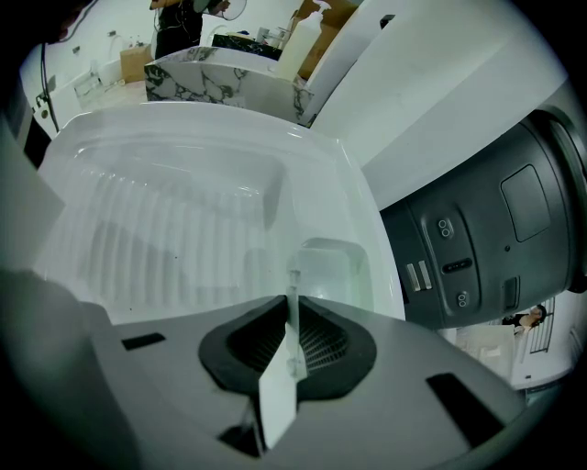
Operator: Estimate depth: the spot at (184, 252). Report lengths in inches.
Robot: It's 4.8 in away.
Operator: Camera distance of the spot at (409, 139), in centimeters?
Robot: I'd say 13.9 cm.
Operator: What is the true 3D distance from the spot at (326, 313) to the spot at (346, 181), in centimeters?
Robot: About 16.9 cm apart.
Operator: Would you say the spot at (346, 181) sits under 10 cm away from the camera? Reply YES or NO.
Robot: NO
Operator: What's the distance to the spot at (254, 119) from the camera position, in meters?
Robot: 0.151 m or so.
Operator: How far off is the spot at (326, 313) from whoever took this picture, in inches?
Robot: Estimated at 3.0 in.
